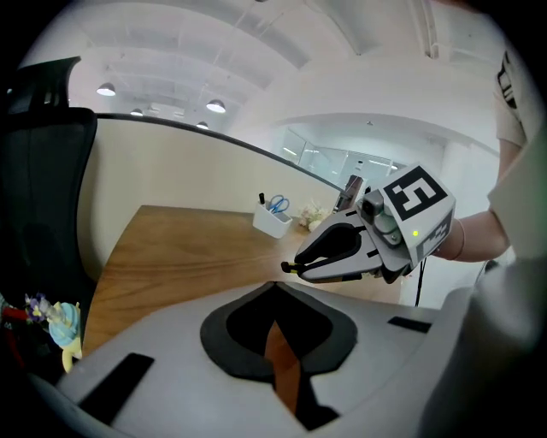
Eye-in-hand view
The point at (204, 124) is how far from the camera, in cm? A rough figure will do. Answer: 412 cm
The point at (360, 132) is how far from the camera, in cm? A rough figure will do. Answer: 270 cm
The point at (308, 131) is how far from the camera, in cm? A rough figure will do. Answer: 352 cm
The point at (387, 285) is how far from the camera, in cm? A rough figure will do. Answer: 32 cm
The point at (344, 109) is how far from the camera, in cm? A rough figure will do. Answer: 146 cm
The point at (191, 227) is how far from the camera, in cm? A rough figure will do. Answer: 31 cm
